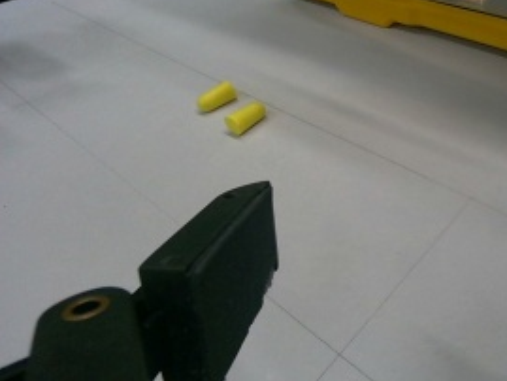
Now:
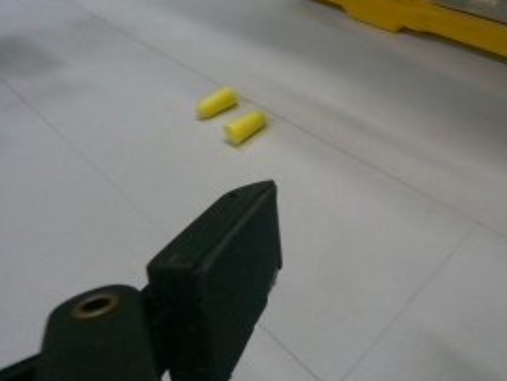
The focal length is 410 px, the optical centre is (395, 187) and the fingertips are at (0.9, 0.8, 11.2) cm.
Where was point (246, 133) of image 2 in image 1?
[247, 124]
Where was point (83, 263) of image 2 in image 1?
[94, 249]
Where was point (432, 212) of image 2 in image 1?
[427, 190]
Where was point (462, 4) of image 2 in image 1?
out of view
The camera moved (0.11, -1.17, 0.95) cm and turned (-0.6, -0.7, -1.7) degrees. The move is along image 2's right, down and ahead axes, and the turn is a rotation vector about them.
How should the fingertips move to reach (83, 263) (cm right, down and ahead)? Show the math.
Same point in image 1: (94, 249)
Lens distortion: small
Without the rotation = (94, 249) rotated by (0.6, 0.7, 1.7) degrees = (100, 235)
Shift in y = 235 - 263 = -28 px
Pixels from centre = 235 - 187 = 48 px
Depth = (focal length * move down - pixels from centre * move ahead) / shift = (410 * (-1.17) - 48 * 0.95) / (-28) = (-479.7 - 45.6) / (-28) = -525.3 / (-28) = 18.8 cm
Right of the camera ~ -14.5 cm
Down from the camera ~ 3.5 cm
From the fingertips = (right, down, depth) - fingertips = (-14.5, 3.5, 18.8) - (0.9, 0.8, 11.2) = (-15.4, 2.7, 7.6) cm
If I closed now, would that point be between the fingertips? no
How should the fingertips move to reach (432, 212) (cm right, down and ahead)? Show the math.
Same point in image 1: (427, 190)
Lens distortion: small
Without the rotation = (427, 190) rotated by (0.6, 0.7, 1.7) degrees = (432, 187)
Shift in y = 187 - 212 = -25 px
Pixels from centre = 187 - 187 = 0 px
Depth = (focal length * move down - pixels from centre * move ahead) / shift = (410 * (-1.17) - 0 * 0.95) / (-25) = (-479.7 - 0) / (-25) = -479.7 / (-25) = 19.2 cm
Right of the camera = (x - centre x) * depth / focal length = (432 - 395) * 19.2 / 410 = 1.7 cm
Down from the camera = (y - centre y) * depth / focal length = (212 - 187) * 19.2 / 410 = 1.2 cm
From the fingertips = (right, down, depth) - fingertips = (1.7, 1.2, 19.2) - (0.9, 0.8, 11.2) = (0.8, 0.4, 8.0) cm
If I closed now, would that point be between the fingertips? no
